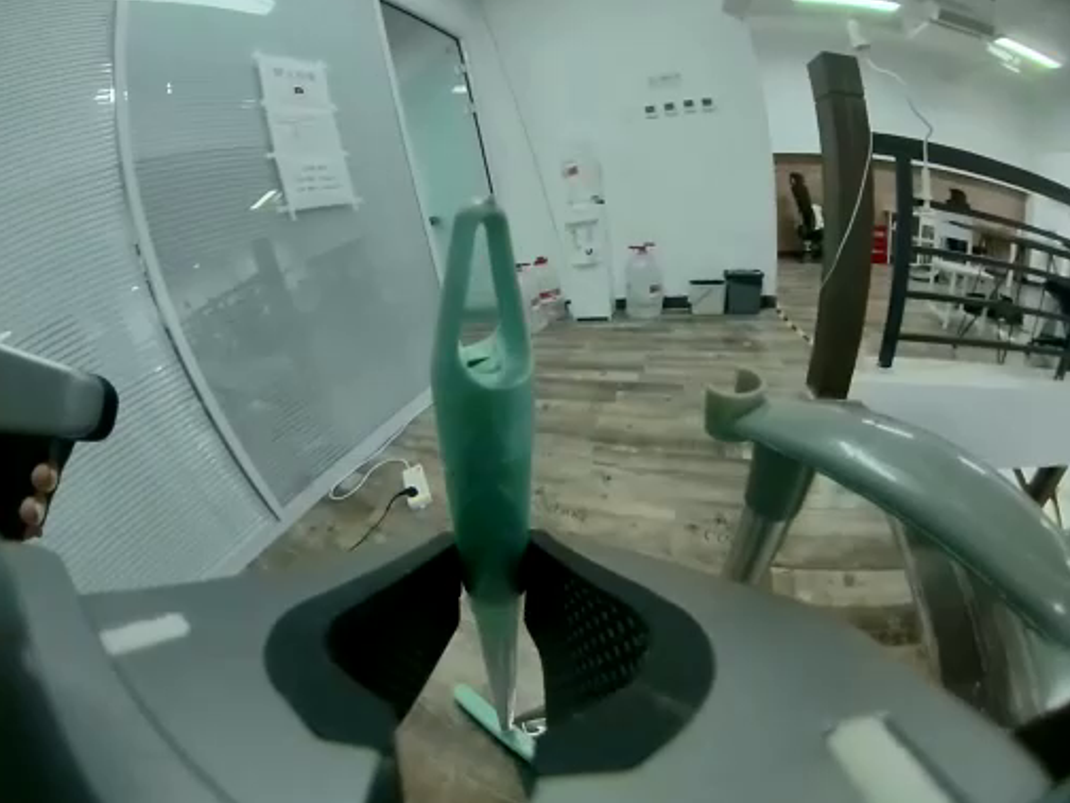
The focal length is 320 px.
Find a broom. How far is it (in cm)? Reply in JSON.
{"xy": [482, 398], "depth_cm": 8.0}
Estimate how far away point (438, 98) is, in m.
1.850
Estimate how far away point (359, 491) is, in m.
1.143
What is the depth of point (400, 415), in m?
1.544
